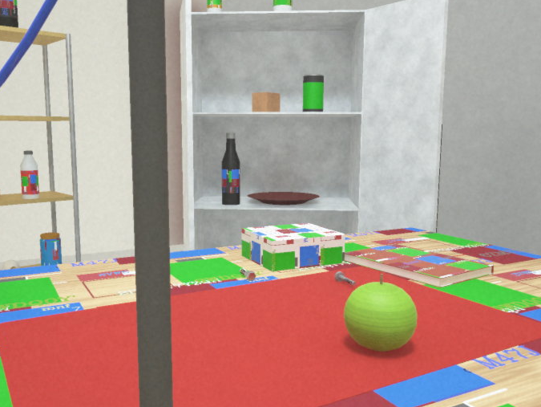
Now determine: the box located at <292, 246> or the spot at <164, 279>, which is farther from the camera?
(A) the box located at <292, 246>
(B) the spot at <164, 279>
(A)

Determine whether the book located at <419, 265> is positioned farther from the camera than the spot at <336, 331>.
(A) Yes
(B) No
(A)

From the camera, how far is the spot at <147, 2>?
(A) 9.7 inches
(B) 2.3 inches
(C) 3.7 inches
(D) 6.0 inches
(A)

Which lies at the greater depth: the spot at <371, 258> or the spot at <134, 336>?
(A) the spot at <134, 336>
(B) the spot at <371, 258>
(B)

distance camera the spot at <102, 287>
(A) 28.4 inches
(B) 51.5 inches
(A)

What is the Euclidean distance between the book located at <419, 265> and the spot at <102, 287>?
(A) 38.5 inches
(B) 18.2 inches
(B)

